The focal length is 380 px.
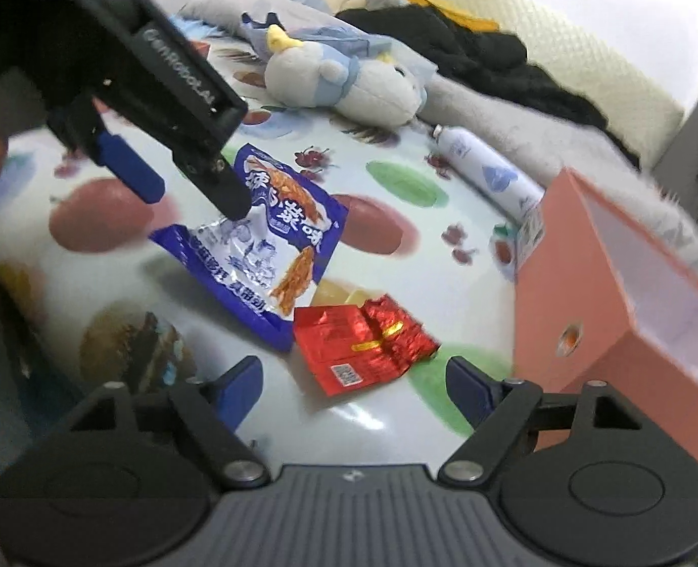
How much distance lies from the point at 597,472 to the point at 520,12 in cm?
206.4

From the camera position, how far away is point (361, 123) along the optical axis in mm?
491

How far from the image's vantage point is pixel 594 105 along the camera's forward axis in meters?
0.773

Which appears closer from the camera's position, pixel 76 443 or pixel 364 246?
pixel 76 443

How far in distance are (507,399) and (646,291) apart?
0.488 meters

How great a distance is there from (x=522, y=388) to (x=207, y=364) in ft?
0.525

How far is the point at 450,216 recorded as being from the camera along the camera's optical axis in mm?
415

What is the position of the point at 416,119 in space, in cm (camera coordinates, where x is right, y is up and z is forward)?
(11.9, 28.9, 61.0)

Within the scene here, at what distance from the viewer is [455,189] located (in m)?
0.470

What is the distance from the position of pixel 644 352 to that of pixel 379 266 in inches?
8.38

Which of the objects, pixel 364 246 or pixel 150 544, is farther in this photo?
pixel 364 246

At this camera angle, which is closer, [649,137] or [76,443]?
[76,443]

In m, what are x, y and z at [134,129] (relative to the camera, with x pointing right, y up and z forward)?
(-0.222, 0.157, 0.316)

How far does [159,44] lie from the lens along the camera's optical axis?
0.259 feet

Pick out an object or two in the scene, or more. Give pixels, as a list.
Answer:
- red foil packet (364, 340)

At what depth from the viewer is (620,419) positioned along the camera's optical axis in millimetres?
67

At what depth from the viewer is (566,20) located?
128.4cm

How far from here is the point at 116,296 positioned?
194 millimetres
